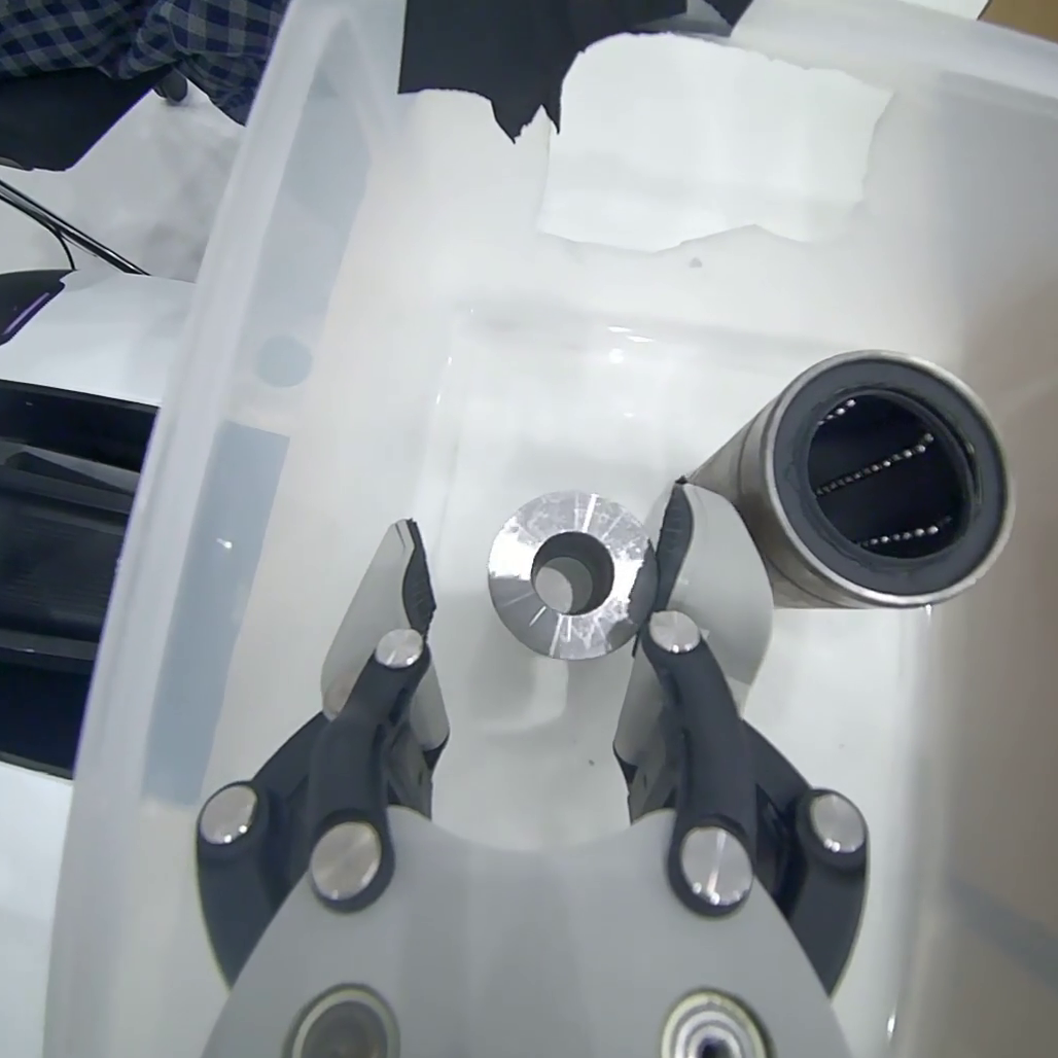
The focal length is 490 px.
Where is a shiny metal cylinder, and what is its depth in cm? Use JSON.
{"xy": [868, 485], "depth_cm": 11.0}
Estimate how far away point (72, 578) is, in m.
0.438
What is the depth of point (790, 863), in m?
0.063
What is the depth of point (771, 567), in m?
0.103
